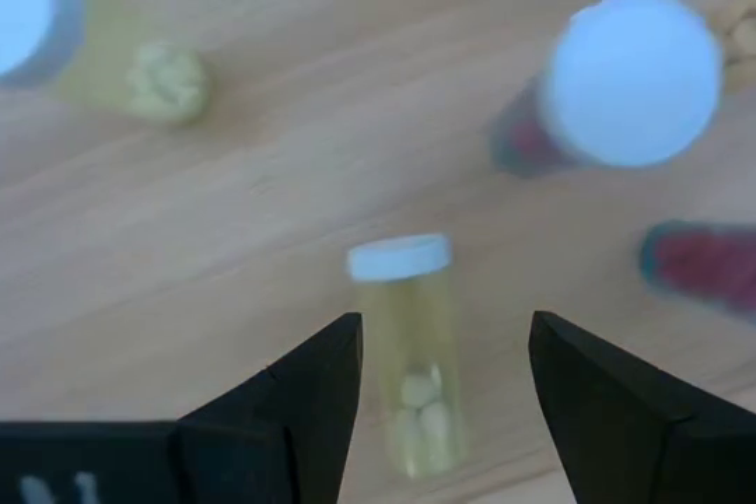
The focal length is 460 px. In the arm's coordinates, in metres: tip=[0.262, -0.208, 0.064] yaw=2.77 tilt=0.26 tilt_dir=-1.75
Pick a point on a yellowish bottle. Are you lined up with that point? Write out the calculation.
Yellowish bottle: pixel (415, 352)
Spot straight below the gripper: (442, 295)
Gap right in the image ≈ -0.008 m
Gap up in the image ≈ -0.014 m
Image right, in the arm's axes = (cos(yaw), sin(yaw)) = (cos(2.77), sin(2.77)) = (-0.932, 0.363)
Image up, in the arm's axes = (-sin(yaw), cos(yaw)) = (-0.363, -0.932)
Move = gap right × image right + gap up × image up = -0.008 × (-0.932, 0.363) + (-0.014) × (-0.363, -0.932) = (0.013, 0.010) m
New position = tip + move = (0.262, -0.208) + (0.013, 0.010) = (0.275, -0.198) m
Distance to move = √(0.013² + 0.010²) = 0.016 m
Lined up (within 0.02 m)? 0.016 < 0.02, so yes
